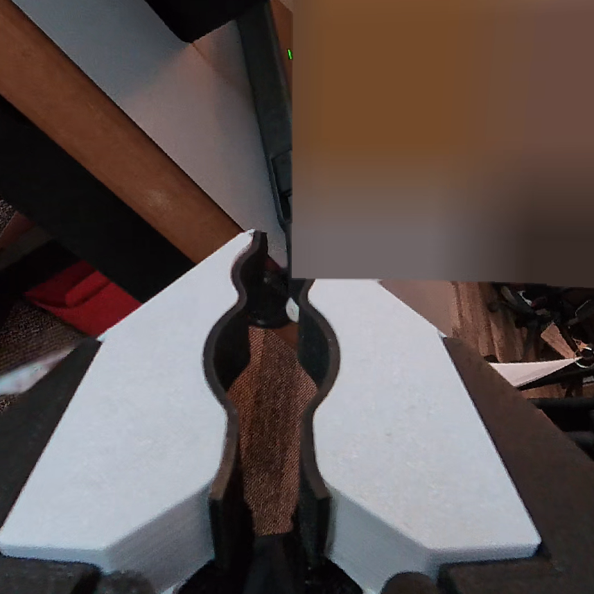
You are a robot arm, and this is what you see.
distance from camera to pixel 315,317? Looks like 4.0 inches.
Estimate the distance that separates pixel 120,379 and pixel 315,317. 1.4 inches or so.
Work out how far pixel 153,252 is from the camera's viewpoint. Pixel 153,252 sits about 11.4 inches away.
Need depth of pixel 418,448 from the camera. About 3.0 inches.
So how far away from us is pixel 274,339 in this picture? Roughly 56.9 inches from the viewpoint.
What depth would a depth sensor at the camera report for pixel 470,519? It's roughly 2.7 inches from the lens.
